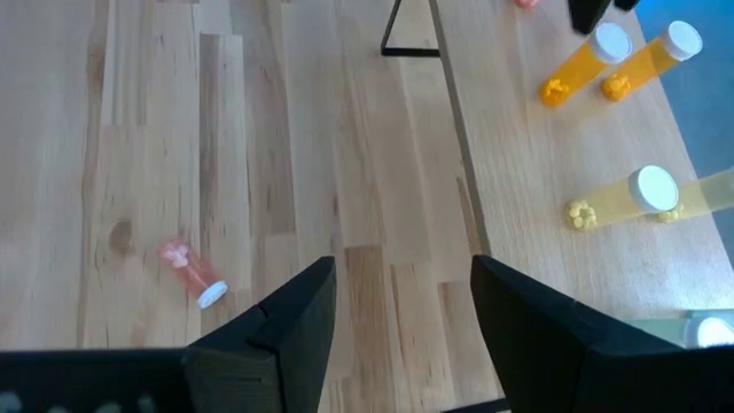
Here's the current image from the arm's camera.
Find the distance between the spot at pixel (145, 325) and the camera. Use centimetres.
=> Estimated at 31.1 cm.
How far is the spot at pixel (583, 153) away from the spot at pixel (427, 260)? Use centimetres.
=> Around 17.5 cm, point to point.
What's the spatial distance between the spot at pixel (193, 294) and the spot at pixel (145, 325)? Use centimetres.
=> roughly 4.4 cm
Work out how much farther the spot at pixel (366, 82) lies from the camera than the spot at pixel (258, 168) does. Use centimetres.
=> That's about 5.6 cm.
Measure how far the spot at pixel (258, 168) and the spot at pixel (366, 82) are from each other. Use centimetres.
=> Estimated: 16.0 cm.
